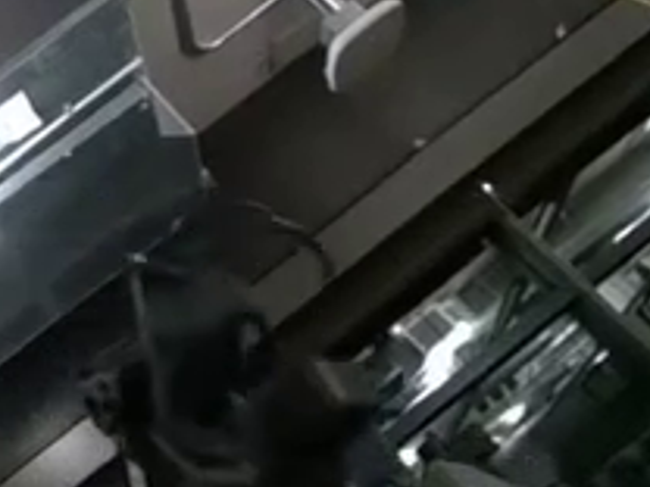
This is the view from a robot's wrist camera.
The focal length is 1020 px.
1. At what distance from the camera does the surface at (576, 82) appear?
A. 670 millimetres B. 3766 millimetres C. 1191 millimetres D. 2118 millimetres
B. 3766 millimetres
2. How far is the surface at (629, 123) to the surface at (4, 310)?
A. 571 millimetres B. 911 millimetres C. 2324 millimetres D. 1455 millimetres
C. 2324 millimetres
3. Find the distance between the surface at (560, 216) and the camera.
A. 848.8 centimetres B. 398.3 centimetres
B. 398.3 centimetres
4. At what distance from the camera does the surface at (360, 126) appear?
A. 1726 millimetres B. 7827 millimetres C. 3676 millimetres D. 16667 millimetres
C. 3676 millimetres
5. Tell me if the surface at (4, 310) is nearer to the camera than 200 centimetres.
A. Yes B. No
B. No
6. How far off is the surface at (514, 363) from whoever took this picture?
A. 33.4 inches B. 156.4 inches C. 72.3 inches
B. 156.4 inches
